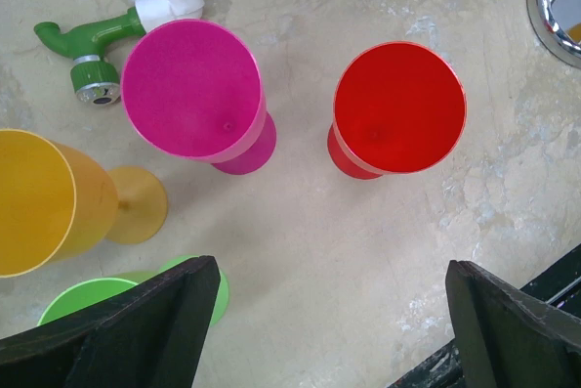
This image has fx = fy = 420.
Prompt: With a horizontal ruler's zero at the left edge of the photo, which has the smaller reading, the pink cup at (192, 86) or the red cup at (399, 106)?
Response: The pink cup.

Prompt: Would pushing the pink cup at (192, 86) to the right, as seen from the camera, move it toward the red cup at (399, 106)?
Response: Yes.

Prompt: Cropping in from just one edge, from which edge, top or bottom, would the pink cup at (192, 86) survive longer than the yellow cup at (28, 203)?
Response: Bottom.

